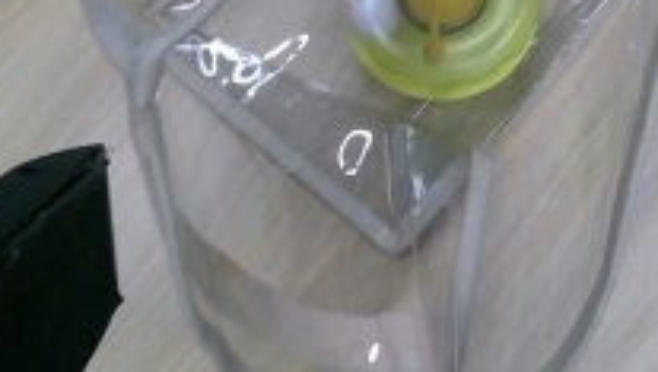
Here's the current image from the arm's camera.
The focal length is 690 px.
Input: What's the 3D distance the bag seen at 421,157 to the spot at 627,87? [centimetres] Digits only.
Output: 10.8
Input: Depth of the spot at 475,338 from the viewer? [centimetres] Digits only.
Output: 33.4
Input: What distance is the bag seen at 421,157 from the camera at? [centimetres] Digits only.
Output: 33.9
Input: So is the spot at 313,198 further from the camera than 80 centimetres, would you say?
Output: no
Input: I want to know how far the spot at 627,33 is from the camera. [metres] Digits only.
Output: 0.335
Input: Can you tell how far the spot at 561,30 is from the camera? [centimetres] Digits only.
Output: 33.9
